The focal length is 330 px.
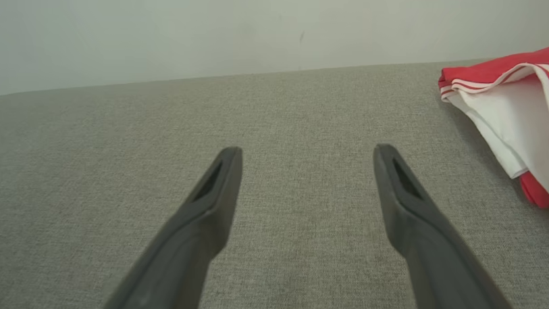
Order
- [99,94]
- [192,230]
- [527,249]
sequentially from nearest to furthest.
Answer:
[192,230] < [527,249] < [99,94]

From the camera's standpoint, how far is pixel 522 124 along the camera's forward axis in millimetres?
191

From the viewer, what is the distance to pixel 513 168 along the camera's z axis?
0.19m

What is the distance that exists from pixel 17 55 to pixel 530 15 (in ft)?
3.10

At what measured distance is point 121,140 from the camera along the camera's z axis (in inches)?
12.93

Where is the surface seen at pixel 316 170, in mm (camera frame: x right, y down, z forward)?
(31, 12, 248)

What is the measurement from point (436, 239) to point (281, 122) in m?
0.24

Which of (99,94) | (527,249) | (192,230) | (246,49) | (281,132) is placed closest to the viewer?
(192,230)

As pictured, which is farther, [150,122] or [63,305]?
[150,122]

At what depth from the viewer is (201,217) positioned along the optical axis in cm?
8.3

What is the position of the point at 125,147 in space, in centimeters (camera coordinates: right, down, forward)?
(-13.3, -0.7, 31.7)

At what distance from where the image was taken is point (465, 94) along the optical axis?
0.772ft

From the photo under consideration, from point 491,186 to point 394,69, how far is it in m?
0.20

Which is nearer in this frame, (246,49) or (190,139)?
(190,139)

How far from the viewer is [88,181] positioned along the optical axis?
0.29 m

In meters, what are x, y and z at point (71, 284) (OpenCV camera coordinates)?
(-0.120, 0.077, 0.219)

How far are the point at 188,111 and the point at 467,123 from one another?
26.8 cm

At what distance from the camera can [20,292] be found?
0.22m

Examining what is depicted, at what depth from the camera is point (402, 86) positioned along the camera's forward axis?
335 mm

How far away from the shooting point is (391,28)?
521 millimetres

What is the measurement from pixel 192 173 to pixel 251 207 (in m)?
0.06

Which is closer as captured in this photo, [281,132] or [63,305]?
[63,305]

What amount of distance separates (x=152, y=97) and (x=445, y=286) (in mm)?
387
